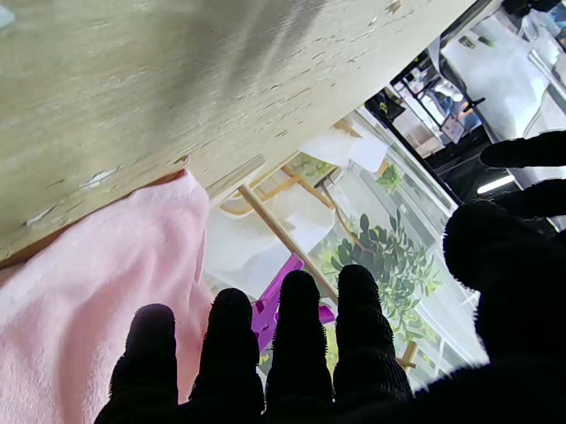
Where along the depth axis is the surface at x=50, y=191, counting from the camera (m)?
The surface at x=50, y=191 sits about 0.156 m away.
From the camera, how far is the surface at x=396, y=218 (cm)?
About 85.0 cm.
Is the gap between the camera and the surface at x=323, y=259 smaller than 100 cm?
Yep
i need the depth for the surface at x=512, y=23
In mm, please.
1683 mm, roughly.
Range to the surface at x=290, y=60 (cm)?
It's roughly 22.4 cm from the lens.
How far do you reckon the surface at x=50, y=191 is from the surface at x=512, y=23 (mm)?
I get 2299 mm.
